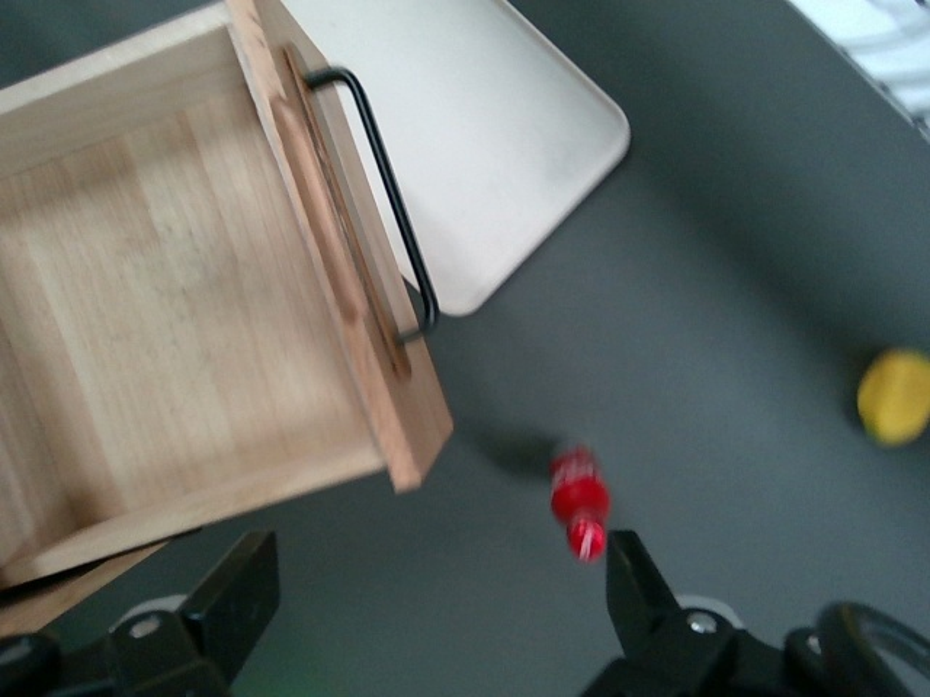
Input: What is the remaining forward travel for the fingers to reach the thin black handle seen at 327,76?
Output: 19.0cm
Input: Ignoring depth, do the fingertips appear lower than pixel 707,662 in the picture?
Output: no
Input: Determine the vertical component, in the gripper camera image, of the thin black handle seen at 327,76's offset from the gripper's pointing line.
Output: 18.8cm up
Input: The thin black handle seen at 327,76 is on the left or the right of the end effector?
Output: left
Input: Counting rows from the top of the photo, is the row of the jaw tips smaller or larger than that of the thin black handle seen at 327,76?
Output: larger
